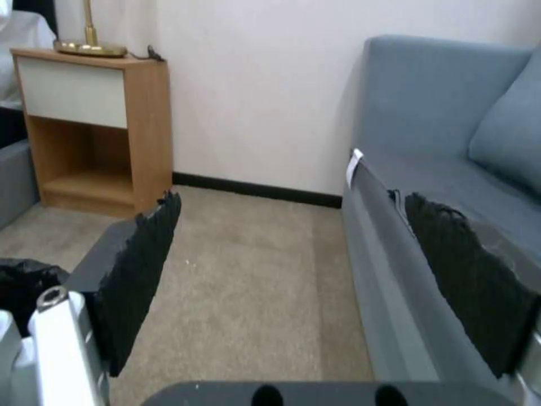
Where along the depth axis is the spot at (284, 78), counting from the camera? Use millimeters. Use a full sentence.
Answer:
The spot at (284, 78) appears at a camera distance of 1171 millimeters.
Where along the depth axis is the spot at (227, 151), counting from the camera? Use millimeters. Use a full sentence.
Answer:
The spot at (227, 151) appears at a camera distance of 1293 millimeters.
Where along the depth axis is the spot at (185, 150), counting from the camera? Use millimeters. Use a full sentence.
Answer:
The spot at (185, 150) appears at a camera distance of 1312 millimeters.
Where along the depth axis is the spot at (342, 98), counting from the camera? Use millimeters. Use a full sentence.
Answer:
The spot at (342, 98) appears at a camera distance of 1175 millimeters.
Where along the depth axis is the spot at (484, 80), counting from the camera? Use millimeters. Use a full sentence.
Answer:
The spot at (484, 80) appears at a camera distance of 927 millimeters.
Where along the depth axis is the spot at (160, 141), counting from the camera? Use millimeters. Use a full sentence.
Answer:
The spot at (160, 141) appears at a camera distance of 1189 millimeters.
